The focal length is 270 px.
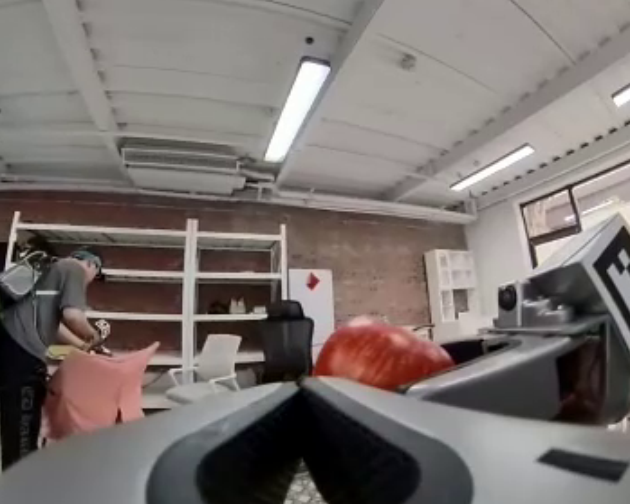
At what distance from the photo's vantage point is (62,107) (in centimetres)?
178.3

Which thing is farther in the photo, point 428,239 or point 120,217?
point 428,239

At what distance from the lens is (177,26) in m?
1.394

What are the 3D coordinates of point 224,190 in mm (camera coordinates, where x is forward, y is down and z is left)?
(3257, -779, 1122)

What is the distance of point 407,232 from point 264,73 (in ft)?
10.897

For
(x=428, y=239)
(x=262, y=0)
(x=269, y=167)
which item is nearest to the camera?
(x=262, y=0)

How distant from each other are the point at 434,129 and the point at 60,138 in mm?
4151

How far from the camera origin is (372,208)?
158.69 inches

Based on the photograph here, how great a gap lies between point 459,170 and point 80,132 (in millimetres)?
4588

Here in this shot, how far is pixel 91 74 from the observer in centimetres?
148.9

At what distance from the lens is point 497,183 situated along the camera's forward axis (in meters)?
4.094

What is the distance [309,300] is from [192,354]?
1.372 metres

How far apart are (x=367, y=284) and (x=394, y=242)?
2.810 ft

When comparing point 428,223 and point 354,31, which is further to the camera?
point 428,223

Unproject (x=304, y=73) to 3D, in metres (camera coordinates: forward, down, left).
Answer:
(1.592, -1.161, 0.049)

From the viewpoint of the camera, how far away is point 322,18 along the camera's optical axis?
1.511 meters

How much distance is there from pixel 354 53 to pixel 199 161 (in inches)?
76.32

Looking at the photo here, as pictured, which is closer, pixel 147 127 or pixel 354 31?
pixel 354 31

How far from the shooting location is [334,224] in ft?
12.936

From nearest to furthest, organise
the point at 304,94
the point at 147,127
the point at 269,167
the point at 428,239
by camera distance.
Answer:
the point at 304,94
the point at 147,127
the point at 269,167
the point at 428,239

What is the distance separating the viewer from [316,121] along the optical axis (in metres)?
2.346

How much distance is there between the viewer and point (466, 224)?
4886 mm

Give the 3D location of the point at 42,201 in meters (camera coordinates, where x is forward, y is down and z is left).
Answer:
(2.478, -0.667, 3.444)
